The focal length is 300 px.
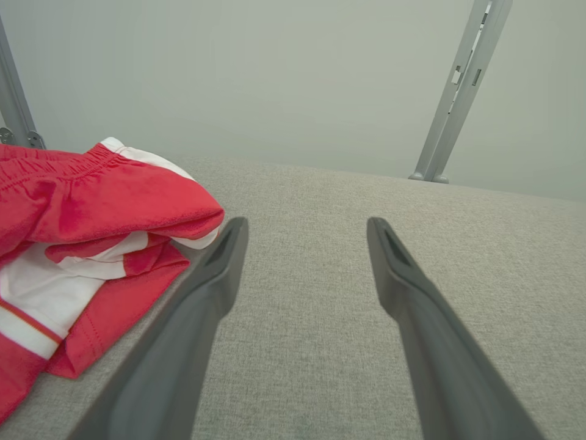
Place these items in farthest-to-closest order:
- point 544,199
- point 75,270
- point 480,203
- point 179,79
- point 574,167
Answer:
point 574,167 → point 179,79 → point 544,199 → point 480,203 → point 75,270

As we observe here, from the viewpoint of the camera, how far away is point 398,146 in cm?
73.0

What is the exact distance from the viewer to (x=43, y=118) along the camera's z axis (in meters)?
0.719

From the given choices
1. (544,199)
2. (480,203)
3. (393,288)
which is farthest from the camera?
(544,199)

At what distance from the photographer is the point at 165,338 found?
64 mm

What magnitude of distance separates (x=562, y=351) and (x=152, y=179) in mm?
329

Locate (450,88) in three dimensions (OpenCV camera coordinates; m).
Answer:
(0.356, -0.296, 0.646)

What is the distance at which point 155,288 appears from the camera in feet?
0.709

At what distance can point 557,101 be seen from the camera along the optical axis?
648 millimetres

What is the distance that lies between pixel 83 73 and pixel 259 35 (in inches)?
16.20

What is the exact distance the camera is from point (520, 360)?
8.08 inches

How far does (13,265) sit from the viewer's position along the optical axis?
0.568ft

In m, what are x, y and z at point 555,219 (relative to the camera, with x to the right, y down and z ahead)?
(0.351, 0.000, 0.381)

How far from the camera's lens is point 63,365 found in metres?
0.174

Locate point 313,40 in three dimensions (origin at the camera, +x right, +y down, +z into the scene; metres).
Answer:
(0.044, -0.374, 0.602)

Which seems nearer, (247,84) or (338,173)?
(338,173)

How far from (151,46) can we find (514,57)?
2.563 ft

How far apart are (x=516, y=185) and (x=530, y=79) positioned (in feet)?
0.902

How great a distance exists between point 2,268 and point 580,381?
37.9 cm

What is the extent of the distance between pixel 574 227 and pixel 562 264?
0.396 ft

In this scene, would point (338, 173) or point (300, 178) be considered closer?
point (300, 178)

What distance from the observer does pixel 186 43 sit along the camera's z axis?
61.3cm

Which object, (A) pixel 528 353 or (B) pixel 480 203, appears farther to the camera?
(B) pixel 480 203
